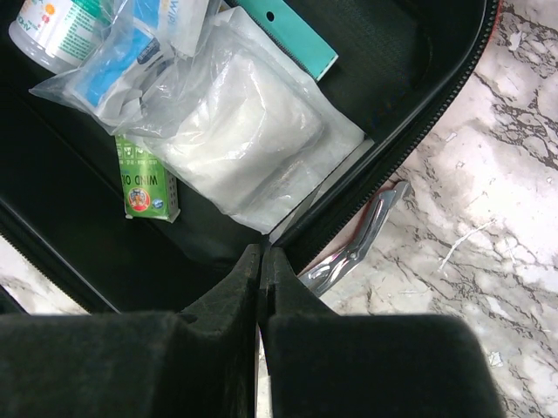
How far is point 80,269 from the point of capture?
0.588 ft

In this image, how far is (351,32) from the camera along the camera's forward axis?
0.192m

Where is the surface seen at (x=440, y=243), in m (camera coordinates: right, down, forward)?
(0.099, 0.020, 0.212)

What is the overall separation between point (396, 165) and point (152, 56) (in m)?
0.128

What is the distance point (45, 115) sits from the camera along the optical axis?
0.229 meters

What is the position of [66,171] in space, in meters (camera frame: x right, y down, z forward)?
(-0.135, -0.024, 0.214)

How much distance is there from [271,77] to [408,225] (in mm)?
121

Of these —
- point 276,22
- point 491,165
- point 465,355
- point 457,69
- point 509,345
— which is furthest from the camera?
point 509,345

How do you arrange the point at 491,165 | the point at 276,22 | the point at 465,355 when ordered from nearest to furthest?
the point at 465,355 → the point at 276,22 → the point at 491,165

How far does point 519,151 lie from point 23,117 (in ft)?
0.990

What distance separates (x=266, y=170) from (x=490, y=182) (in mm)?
131

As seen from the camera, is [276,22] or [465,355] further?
[276,22]

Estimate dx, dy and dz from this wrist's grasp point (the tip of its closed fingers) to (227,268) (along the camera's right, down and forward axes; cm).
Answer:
(-3.0, 2.2, 9.0)

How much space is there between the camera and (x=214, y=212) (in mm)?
232

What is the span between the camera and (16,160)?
0.193m

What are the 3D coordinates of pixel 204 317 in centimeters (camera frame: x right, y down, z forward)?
(-1.7, 2.3, 7.4)

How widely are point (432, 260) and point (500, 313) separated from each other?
2.14 inches

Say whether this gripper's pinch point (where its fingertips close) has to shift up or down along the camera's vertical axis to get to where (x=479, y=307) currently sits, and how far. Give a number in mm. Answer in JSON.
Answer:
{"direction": "down", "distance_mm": 44}

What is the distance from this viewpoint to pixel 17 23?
0.178 meters

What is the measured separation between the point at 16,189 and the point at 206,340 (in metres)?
0.194

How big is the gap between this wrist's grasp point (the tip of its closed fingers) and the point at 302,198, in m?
0.062

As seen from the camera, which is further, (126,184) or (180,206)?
(180,206)

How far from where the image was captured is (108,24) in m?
0.172

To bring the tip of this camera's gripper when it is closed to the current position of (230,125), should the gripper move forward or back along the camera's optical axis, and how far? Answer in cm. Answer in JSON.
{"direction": "forward", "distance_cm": 2.6}

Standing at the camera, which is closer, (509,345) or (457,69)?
(457,69)

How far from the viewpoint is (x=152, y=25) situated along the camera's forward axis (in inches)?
6.43

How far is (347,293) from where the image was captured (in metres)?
0.232
